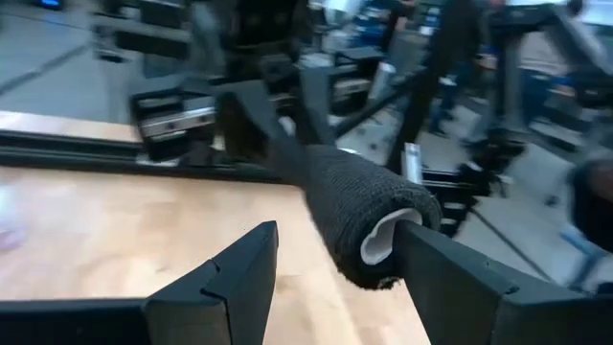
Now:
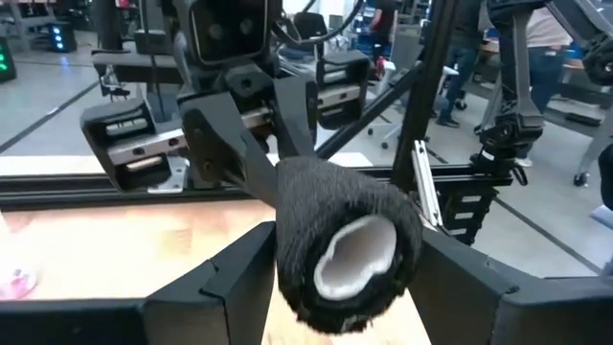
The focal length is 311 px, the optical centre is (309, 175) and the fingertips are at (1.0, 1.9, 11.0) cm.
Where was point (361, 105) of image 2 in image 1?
[366, 100]
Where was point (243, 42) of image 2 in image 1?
[267, 30]
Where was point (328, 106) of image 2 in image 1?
[337, 94]
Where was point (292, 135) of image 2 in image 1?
[315, 124]
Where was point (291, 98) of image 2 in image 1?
[314, 88]
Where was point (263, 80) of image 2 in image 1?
[291, 69]
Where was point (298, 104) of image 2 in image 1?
[320, 95]
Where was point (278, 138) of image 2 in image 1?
[297, 124]
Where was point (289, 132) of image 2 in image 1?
[312, 121]
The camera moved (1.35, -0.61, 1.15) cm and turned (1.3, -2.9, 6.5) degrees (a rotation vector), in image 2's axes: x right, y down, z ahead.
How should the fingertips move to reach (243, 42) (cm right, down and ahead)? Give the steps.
In image 1: (267, 30)
Lens distortion: small
With the camera's turn undone = (267, 30) rotated by (-1.3, 2.9, -6.5) degrees = (268, 44)
Disparity in x = 268 − 243 = 25 px
Pixels from centre = 268 − 309 = -41 px
Depth = (focal length × move right − pixels from centre × move ahead) / disparity = (311 × 1.35 − (-41) × 1.15) / 25 = (419.85 − (-47.15)) / 25 = 467 / 25 = 18.7 cm
Right of the camera = (x − centre x) × depth / focal length = (243 − 309) × 18.7 / 311 = -4.0 cm
Down from the camera = (y − centre y) × depth / focal length = (42 − 175) × 18.7 / 311 = -8.0 cm
Offset = (right, down, depth) − fingertips = (-4.0, -8.0, 18.7) − (1.0, 1.9, 11.0) = (-5.0, -9.9, 7.7) cm
Between the fingers? no
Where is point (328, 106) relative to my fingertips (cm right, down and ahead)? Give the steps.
In image 1: (337, 94)
Lens distortion: small
With the camera's turn undone = (337, 94) rotated by (-1.3, 2.9, -6.5) degrees = (344, 98)
Disparity in x = 344 − 328 = 16 px
Pixels from centre = 344 − 309 = 35 px
Depth = (focal length × move right − pixels from centre × move ahead) / disparity = (311 × 1.35 − 35 × 1.15) / 16 = (419.85 − 40.25) / 16 = 379.6 / 16 = 23.7 cm
Right of the camera = (x − centre x) × depth / focal length = (328 − 309) × 23.7 / 311 = 1.4 cm
Down from the camera = (y − centre y) × depth / focal length = (106 − 175) × 23.7 / 311 = -5.3 cm
Offset = (right, down, depth) − fingertips = (1.4, -5.3, 23.7) − (1.0, 1.9, 11.0) = (0.4, -7.2, 12.7) cm
Between the fingers? no
